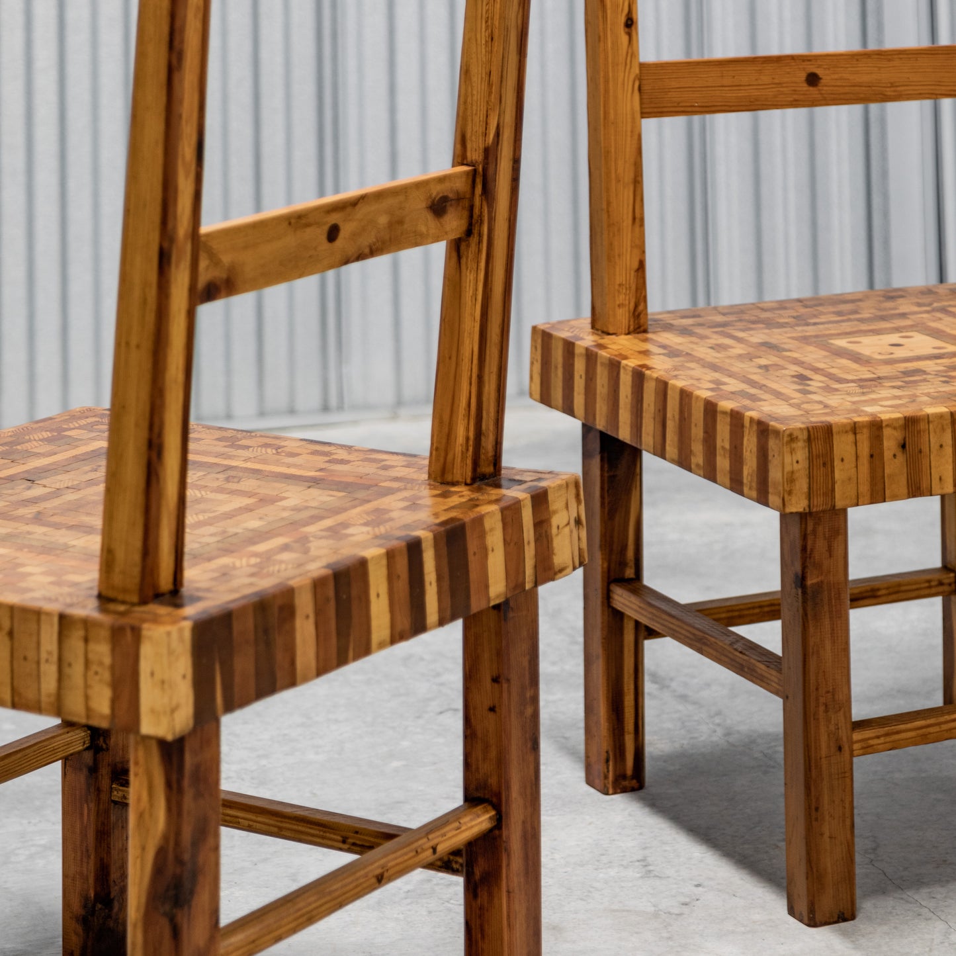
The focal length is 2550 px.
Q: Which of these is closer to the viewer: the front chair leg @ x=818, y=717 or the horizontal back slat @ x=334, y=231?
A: horizontal back slat
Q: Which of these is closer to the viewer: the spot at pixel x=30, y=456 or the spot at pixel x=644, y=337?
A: spot at pixel x=30, y=456
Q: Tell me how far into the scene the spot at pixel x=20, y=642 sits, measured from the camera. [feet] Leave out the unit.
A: 5.8
